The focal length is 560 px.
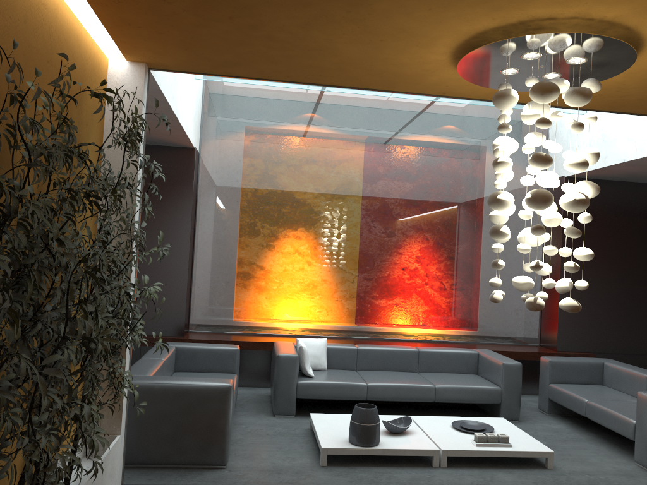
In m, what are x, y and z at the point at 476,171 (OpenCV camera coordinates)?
(2.19, -1.02, 8.04)

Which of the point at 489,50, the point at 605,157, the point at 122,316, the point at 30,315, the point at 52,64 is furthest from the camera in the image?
the point at 605,157

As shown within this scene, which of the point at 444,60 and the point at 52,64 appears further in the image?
the point at 444,60

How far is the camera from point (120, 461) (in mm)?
3916

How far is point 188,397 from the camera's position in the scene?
14.3ft

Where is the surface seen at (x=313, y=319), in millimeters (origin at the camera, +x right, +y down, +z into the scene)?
(-135, 1058, 7720)

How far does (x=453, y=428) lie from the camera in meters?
5.33

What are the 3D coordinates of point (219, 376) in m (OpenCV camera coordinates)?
(-1.10, 1.41, 5.92)

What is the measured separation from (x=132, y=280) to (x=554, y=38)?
10.0 ft

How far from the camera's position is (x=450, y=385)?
20.1 ft

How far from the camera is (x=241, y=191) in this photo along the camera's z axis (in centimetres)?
764

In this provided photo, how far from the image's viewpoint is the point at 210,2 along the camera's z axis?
292 centimetres

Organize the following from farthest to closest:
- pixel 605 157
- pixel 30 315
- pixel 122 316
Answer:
pixel 605 157 > pixel 122 316 > pixel 30 315

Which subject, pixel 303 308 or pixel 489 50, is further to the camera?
pixel 303 308

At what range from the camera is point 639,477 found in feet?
15.5

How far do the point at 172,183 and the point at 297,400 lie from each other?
3.09 m

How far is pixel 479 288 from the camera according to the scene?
8.01m

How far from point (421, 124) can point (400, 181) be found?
2.87ft

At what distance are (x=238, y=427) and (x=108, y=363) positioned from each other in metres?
2.43

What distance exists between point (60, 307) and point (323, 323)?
219 inches

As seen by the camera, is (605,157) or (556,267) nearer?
(605,157)

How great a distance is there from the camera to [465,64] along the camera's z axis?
11.2ft

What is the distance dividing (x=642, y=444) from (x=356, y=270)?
13.0ft
